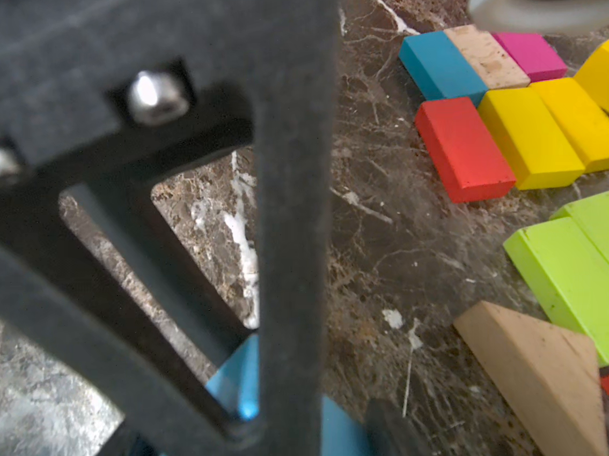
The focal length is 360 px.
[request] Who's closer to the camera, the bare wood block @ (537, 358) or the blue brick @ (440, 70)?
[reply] Closer: the bare wood block
